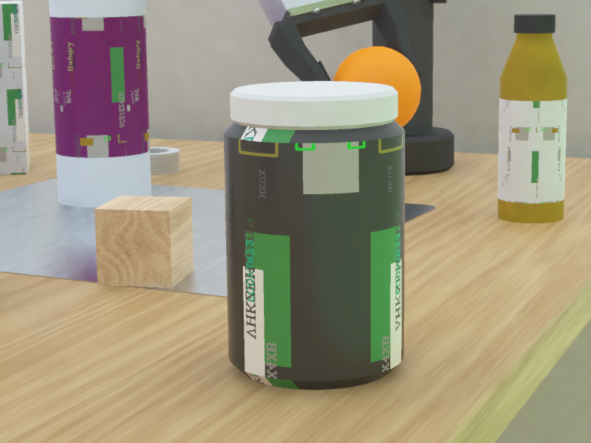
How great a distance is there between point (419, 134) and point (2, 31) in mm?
390

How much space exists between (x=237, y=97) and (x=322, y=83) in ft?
0.18

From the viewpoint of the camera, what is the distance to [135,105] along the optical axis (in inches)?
42.54

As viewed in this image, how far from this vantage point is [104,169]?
3.528 feet

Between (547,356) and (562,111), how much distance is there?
31.5 centimetres

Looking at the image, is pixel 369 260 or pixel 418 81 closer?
pixel 369 260

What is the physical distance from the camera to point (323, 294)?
1.988 ft

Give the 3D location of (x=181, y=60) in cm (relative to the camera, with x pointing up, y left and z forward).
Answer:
(17.9, 12.7, 150.7)

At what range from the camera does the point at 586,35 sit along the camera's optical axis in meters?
1.33

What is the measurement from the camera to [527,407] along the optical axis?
1.42 metres

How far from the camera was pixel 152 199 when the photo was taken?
843mm

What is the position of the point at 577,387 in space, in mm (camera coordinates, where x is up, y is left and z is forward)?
(-171, -290, 1398)

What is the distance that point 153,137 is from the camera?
1.54 meters

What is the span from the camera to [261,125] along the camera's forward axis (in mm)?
604

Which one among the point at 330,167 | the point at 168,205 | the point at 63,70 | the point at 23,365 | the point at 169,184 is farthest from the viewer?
the point at 169,184

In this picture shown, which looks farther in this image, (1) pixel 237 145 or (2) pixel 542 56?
(2) pixel 542 56

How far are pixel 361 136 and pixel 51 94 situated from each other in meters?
1.04
